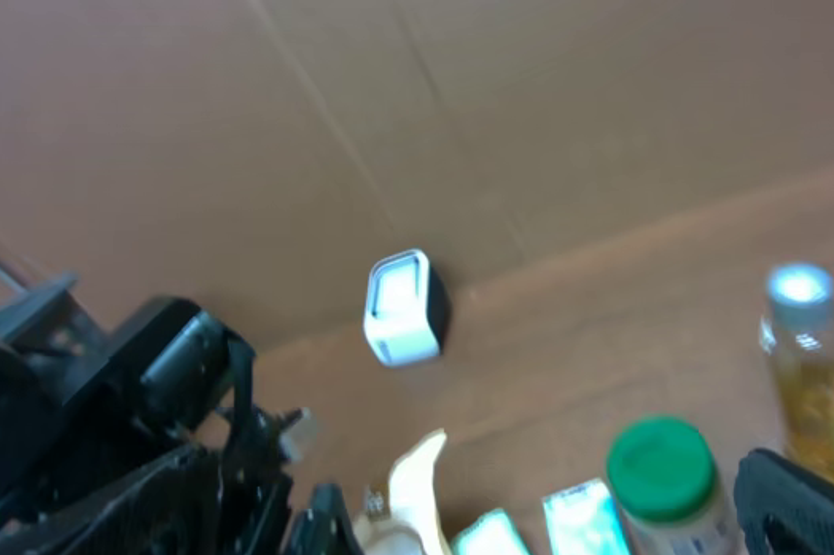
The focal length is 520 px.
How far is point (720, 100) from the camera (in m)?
0.571
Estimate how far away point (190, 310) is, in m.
0.302
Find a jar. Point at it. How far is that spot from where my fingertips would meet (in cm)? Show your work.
Where the fingertips would meet: at (489, 473), depth ≈ 9.5 cm
Jar: at (662, 471), depth ≈ 31.3 cm
Ahead = object depth - fingertip depth = 31.3 - 9.5 = 21.8 cm
Right of the fingertips ≈ 10.5 cm
Down from the fingertips ≈ 7.9 cm
Distance = √(ahead² + right² + down²) = √(21.8² + 10.5² + 7.9²) = 25.5 cm
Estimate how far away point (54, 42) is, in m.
0.613
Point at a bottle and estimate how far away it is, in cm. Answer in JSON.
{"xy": [804, 328], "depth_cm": 27.5}
